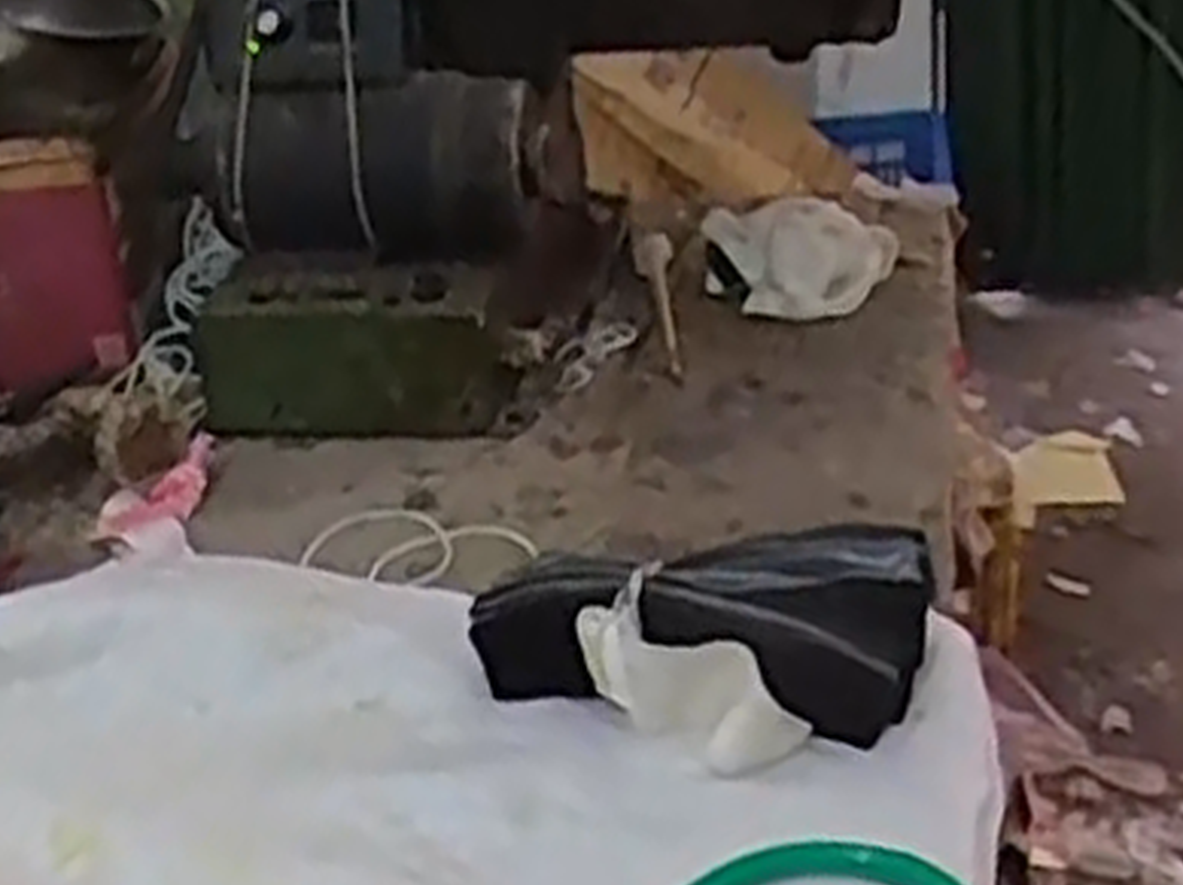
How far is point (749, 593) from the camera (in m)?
0.593
